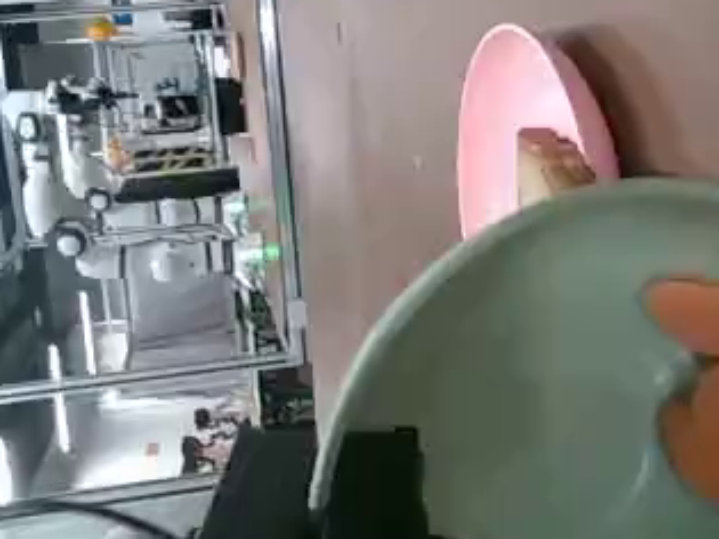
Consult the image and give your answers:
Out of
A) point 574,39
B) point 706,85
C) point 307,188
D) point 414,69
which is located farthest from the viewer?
point 307,188

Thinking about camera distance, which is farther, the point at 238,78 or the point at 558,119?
the point at 238,78

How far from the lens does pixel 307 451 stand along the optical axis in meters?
0.141

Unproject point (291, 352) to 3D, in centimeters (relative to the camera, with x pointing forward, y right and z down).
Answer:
(245.7, -18.5, 22.5)

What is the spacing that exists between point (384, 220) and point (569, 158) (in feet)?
1.920

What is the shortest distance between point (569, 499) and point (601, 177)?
0.206 metres

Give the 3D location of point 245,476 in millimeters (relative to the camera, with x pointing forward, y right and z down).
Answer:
(133, -17, 30)

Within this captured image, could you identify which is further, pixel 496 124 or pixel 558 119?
pixel 496 124

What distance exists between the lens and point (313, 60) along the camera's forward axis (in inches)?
53.35

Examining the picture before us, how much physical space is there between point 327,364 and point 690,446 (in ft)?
4.796

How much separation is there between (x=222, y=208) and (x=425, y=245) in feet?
10.965

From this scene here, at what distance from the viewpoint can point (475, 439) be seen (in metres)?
0.177

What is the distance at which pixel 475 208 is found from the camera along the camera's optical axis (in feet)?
1.797

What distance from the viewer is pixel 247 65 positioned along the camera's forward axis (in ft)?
9.955

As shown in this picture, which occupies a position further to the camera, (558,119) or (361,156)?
(361,156)

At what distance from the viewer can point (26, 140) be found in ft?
10.919

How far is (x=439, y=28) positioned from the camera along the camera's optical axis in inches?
25.86

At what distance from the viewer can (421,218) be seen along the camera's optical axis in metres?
0.782

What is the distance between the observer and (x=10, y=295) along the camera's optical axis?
458.6 cm

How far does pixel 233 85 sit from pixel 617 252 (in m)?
3.753

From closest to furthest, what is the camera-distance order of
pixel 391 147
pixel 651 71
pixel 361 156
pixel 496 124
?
pixel 651 71, pixel 496 124, pixel 391 147, pixel 361 156

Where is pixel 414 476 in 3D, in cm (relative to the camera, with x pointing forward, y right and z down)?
(13.1, 0.8, 3.0)
